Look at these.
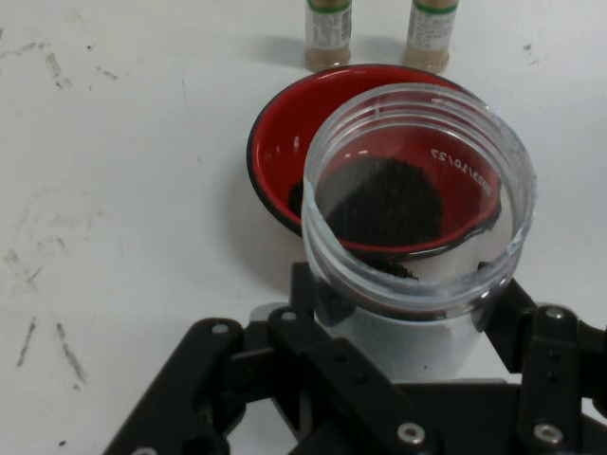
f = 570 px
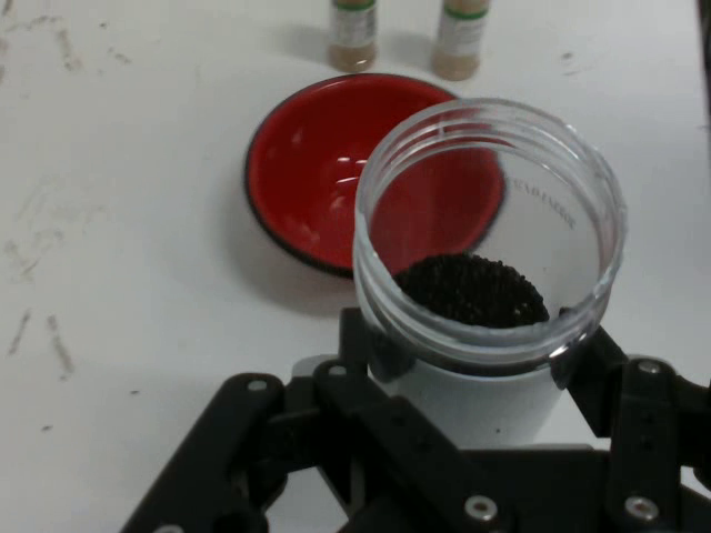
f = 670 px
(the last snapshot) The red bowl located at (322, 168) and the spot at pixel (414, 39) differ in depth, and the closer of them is the red bowl located at (322, 168).
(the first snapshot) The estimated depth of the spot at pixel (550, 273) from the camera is 349 millimeters.
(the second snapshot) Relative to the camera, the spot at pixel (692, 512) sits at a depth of 101 millimeters.
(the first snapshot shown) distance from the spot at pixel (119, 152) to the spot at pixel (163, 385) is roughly 325 millimeters
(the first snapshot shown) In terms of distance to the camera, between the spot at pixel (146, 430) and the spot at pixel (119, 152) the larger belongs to the spot at pixel (119, 152).
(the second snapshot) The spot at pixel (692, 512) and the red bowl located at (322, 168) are 365 millimeters apart.
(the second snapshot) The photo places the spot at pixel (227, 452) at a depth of 117 millimeters.
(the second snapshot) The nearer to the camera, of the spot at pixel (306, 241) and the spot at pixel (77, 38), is the spot at pixel (306, 241).
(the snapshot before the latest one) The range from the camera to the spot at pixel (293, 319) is 145 millimeters.
